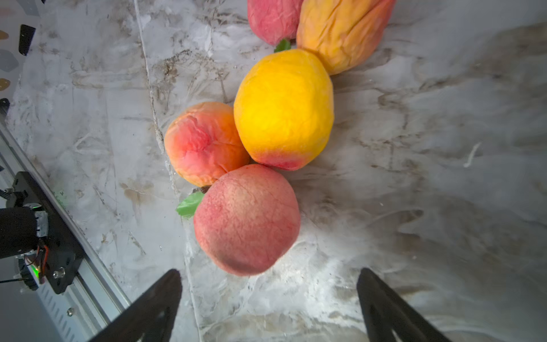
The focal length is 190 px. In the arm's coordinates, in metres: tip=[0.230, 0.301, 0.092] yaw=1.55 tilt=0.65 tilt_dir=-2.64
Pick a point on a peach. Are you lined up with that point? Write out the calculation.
Peach: pixel (248, 214)
Where the gripper would land if lowered straight down: (301, 241)
Error right in the image ≈ -0.016 m
Error up in the image ≈ 0.029 m
Image right, in the arm's axes = (cos(yaw), sin(yaw)) = (cos(1.55), sin(1.55)) = (0.021, 1.000)
Image up, in the arm's axes = (-sin(yaw), cos(yaw)) = (-1.000, 0.021)
Move = error right × image right + error up × image up = -0.016 × (0.021, 1.000) + 0.029 × (-1.000, 0.021) = (-0.029, -0.015) m
Target = tip + move = (0.230, 0.301) + (-0.029, -0.015) = (0.201, 0.286) m
Distance to move = √((-0.029)² + (-0.015)²) = 0.033 m
Lined up (within 0.02 m)? 0.033 ≥ 0.02, so no
